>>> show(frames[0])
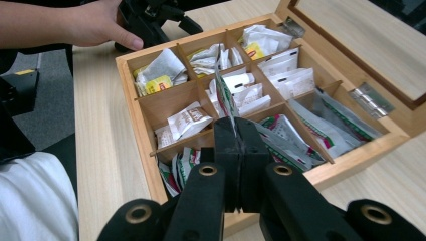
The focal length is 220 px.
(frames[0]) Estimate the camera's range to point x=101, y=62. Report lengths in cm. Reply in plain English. The scene depth at point x=101, y=62 is 37.9 centimeters.
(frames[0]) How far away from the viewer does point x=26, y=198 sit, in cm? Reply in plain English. Point x=26, y=198 lies at roughly 26.6 centimeters from the camera.
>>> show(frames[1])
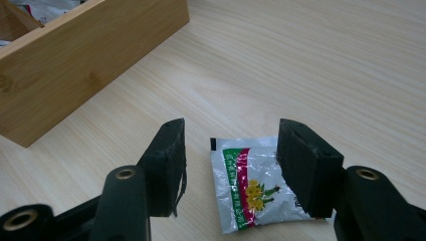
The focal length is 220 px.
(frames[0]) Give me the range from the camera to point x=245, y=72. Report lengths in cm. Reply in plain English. Measured from the camera, point x=245, y=72 is 26.6 centimeters away.
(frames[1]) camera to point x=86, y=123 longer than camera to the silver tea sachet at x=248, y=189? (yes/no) Yes.
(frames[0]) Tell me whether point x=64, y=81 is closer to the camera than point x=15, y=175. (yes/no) No.
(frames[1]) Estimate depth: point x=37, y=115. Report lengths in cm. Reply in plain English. The distance from the camera to point x=37, y=115 is 19.2 centimeters.
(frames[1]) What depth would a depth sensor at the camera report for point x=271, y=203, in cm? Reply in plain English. Measured from the camera, point x=271, y=203 is 14.8 centimeters away.
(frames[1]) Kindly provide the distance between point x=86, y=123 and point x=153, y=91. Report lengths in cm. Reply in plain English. Going straight from point x=86, y=123 to point x=153, y=91 covers 7.1 centimeters.
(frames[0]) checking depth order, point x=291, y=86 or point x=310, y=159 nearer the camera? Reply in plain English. In the depth comparison of point x=291, y=86 and point x=310, y=159, the closer one is point x=310, y=159.
